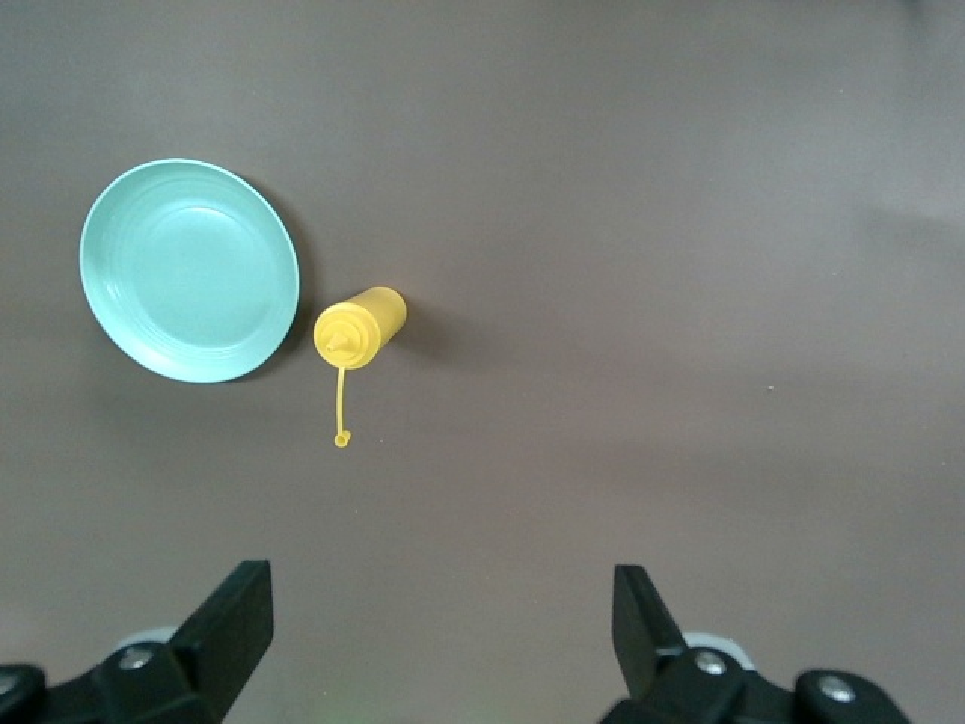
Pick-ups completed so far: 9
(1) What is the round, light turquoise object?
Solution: A plate
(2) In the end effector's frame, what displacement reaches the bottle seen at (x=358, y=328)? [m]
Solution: left: 0.074; up: 0.057; forward: 0.242
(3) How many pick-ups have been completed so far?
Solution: 9 pick-ups
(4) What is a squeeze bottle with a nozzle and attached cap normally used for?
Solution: Dispensing sauces or condiments
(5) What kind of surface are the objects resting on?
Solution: They are on a plain, smooth grey-brown surface.
